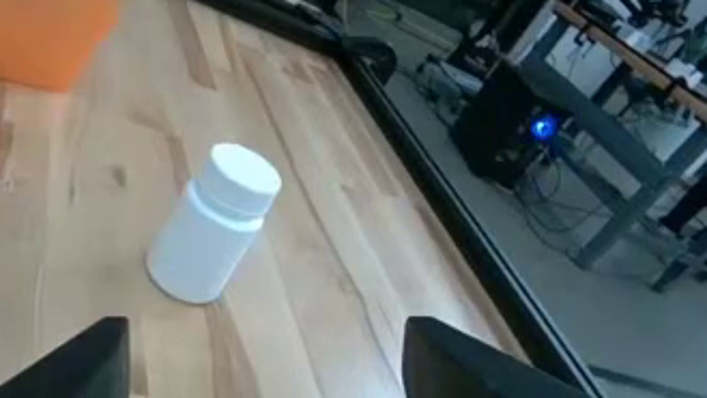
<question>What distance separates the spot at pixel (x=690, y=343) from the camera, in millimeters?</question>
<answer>Its depth is about 3247 mm.</answer>
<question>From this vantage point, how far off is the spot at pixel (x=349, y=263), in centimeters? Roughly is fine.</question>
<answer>45 cm or so.</answer>
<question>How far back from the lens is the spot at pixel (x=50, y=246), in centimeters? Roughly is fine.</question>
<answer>Roughly 30 cm.</answer>
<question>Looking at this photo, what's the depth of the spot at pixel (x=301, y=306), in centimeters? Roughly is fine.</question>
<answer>Its depth is about 38 cm.</answer>
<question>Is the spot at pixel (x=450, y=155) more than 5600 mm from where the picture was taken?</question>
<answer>nope</answer>
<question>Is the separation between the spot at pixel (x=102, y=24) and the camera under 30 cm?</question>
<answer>nope</answer>
